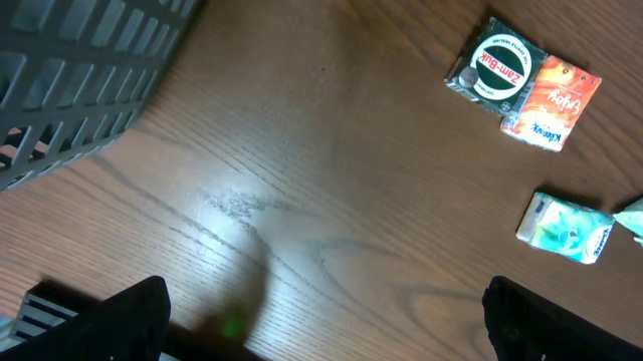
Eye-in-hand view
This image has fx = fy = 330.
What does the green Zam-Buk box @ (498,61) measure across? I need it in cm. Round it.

Close to 7 centimetres.

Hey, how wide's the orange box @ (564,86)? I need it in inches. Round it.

Looks like 2 inches.

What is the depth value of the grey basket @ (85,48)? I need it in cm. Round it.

That's 16 centimetres.

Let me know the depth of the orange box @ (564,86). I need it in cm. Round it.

Maybe 29 centimetres.

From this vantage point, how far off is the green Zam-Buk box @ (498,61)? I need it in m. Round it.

Somewhere near 0.29 metres.

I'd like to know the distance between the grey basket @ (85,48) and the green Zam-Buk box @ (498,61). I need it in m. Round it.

My estimate is 0.30 metres.

